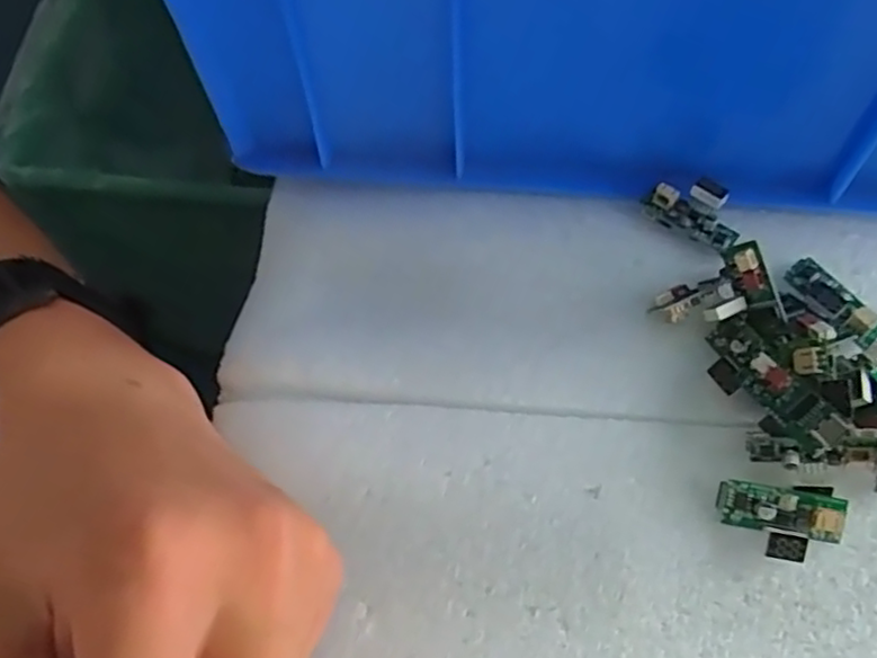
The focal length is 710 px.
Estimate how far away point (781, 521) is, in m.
0.213
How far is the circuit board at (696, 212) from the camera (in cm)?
26.4
